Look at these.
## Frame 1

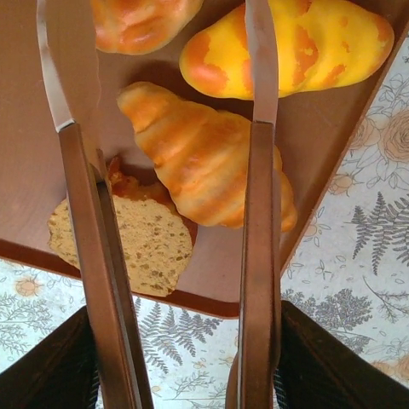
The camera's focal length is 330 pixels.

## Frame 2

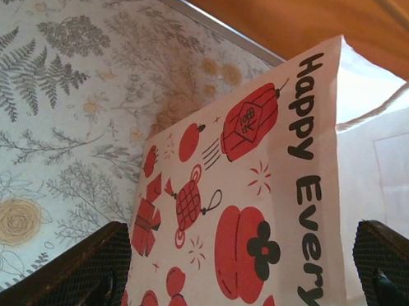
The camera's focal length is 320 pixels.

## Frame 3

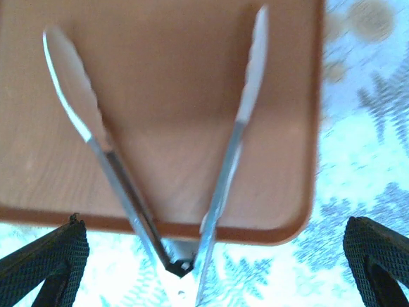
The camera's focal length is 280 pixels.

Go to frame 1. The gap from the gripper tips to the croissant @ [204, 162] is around 12.2cm.
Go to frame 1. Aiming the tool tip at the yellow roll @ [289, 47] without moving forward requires 5.8cm to the right and 6.9cm up.
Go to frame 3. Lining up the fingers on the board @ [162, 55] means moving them 4.3cm to the left and 3.4cm up.
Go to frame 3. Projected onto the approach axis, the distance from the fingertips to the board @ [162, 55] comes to 15.9cm.
